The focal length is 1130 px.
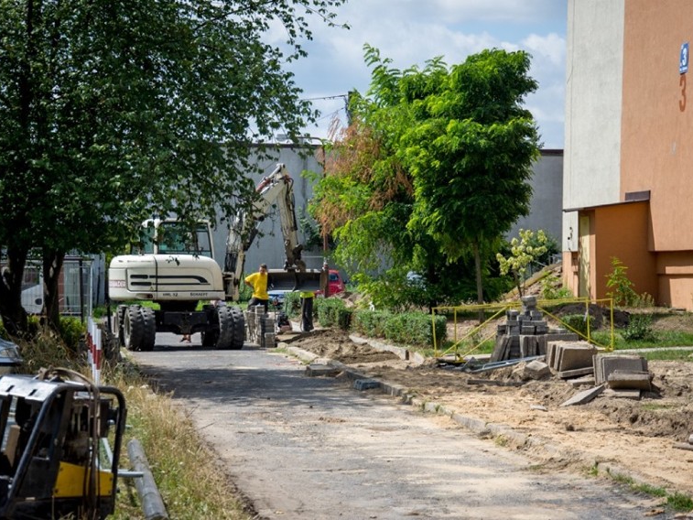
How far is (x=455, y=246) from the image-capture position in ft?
99.1

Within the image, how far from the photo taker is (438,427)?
14553 mm

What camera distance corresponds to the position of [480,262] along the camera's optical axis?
30652mm

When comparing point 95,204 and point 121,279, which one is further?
point 121,279

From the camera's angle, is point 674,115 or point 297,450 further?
point 674,115

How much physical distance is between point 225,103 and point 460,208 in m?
10.1

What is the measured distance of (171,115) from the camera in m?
19.9

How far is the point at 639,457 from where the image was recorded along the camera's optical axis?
455 inches

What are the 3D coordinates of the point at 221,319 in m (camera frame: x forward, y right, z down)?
(28.43, -3.15, 1.51)

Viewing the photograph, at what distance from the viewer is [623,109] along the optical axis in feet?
109

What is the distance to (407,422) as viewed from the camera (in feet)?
49.2

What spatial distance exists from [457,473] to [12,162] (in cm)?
1103

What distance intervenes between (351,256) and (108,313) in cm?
902

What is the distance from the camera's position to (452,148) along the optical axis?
1132 inches

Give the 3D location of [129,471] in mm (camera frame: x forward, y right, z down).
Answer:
(9729, -1866, 1814)

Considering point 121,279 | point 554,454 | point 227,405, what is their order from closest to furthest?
1. point 554,454
2. point 227,405
3. point 121,279

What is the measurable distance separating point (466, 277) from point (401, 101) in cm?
546

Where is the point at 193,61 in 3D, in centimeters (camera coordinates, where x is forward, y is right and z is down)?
(2028, -274, -355)

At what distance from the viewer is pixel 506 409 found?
15622 millimetres

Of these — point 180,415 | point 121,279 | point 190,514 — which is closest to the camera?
point 190,514

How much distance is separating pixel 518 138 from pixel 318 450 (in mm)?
18014

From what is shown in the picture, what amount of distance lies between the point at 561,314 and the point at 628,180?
271 inches
